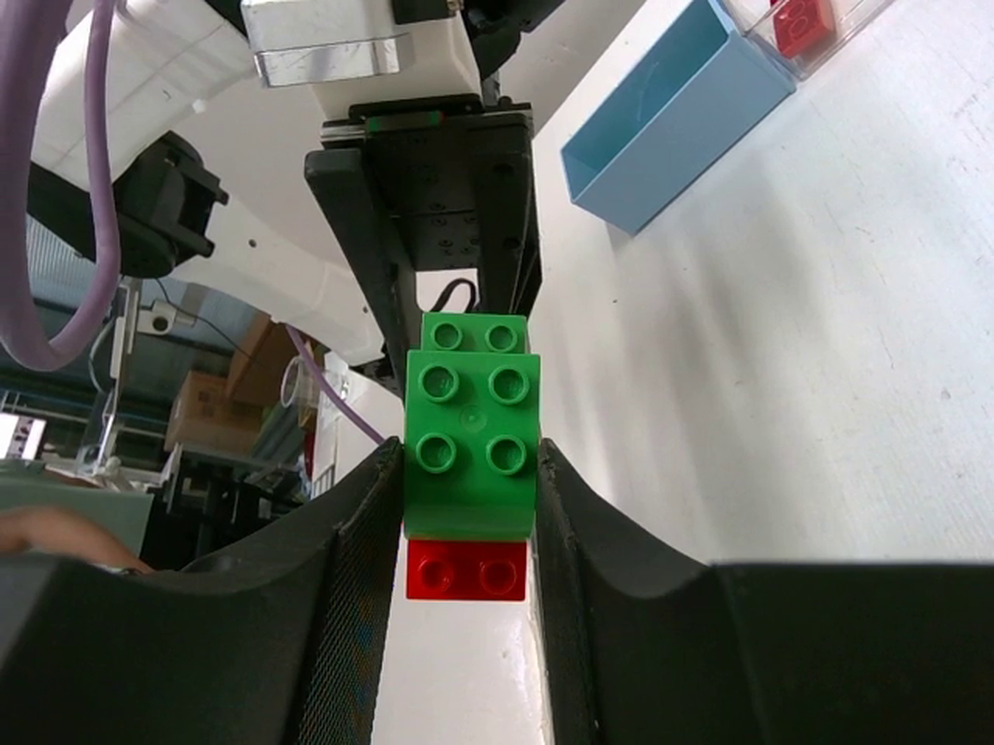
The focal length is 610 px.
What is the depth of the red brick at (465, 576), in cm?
15.8
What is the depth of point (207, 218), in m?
0.448
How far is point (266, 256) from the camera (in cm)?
49.1
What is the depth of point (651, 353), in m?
0.483
